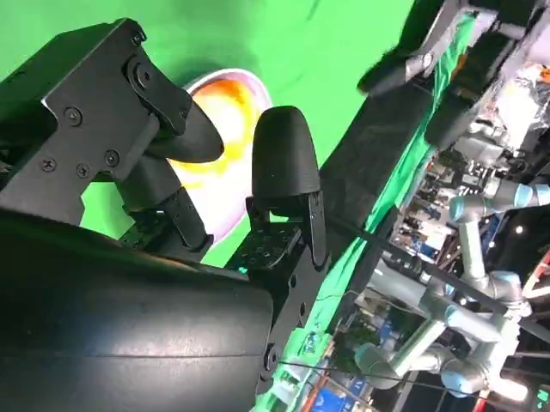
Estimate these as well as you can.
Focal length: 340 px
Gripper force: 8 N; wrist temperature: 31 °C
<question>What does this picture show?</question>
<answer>A black robot gripper is over a round white and orange item on a bright green surface, with a cluttered workspace beyond.</answer>
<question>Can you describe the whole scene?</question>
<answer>A black two-fingered gripper reaches over a bright green surface, where a pale round item with an orange and yellow middle sits between its fingers. To the right, past the edge of the green surface, is a busy, cluttered room with grey and blue robot arms. The view of the room is tilted sideways.</answer>
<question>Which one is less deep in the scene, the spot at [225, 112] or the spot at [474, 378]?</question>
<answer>The spot at [225, 112].</answer>
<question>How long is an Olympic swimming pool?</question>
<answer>50 metres</answer>
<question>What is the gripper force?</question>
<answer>8 N</answer>
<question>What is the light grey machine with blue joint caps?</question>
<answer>A robot arm</answer>
